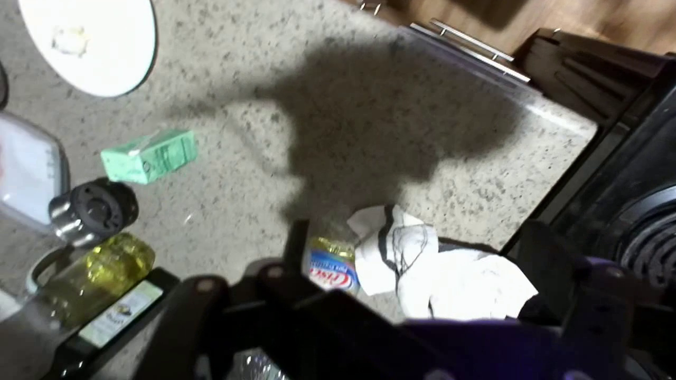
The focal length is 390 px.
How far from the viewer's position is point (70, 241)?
2.328 ft

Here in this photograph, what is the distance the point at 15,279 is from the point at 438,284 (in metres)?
0.698

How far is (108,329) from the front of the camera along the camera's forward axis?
0.595 metres

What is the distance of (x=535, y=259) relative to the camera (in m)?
0.146

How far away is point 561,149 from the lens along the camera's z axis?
43.4cm

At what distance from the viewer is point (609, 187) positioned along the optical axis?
15.47 inches

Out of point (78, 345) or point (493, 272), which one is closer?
point (493, 272)

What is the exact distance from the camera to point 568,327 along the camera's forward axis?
0.279 feet

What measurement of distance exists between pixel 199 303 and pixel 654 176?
44.1cm

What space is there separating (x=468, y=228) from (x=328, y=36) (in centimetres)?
29.7

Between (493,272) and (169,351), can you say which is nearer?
(169,351)

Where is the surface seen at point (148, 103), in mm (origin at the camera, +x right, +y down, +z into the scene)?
(-285, -131, 575)

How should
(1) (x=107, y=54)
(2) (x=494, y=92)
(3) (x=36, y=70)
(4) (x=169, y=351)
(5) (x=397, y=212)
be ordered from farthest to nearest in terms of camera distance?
(3) (x=36, y=70) → (1) (x=107, y=54) → (5) (x=397, y=212) → (2) (x=494, y=92) → (4) (x=169, y=351)

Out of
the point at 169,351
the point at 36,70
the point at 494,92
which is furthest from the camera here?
the point at 36,70

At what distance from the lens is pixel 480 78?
16.83 inches

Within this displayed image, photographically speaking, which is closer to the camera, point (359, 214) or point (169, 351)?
point (169, 351)

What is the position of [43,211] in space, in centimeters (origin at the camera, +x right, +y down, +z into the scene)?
(-58.0, 4.0, 75.6)

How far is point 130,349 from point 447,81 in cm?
63.6

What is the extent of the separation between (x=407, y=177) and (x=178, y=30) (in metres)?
0.357

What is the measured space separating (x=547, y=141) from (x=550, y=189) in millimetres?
60

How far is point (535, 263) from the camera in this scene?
0.146 m

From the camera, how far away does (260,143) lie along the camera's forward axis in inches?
21.48

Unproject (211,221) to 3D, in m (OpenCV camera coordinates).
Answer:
(-0.212, 0.050, 0.635)
